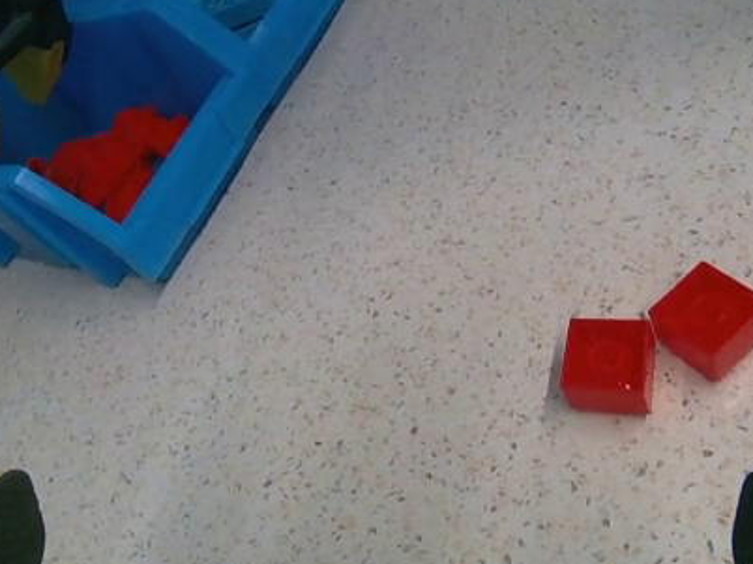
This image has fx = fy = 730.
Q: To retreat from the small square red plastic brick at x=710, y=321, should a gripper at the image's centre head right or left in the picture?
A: left
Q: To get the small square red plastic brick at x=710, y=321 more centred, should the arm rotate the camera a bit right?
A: yes
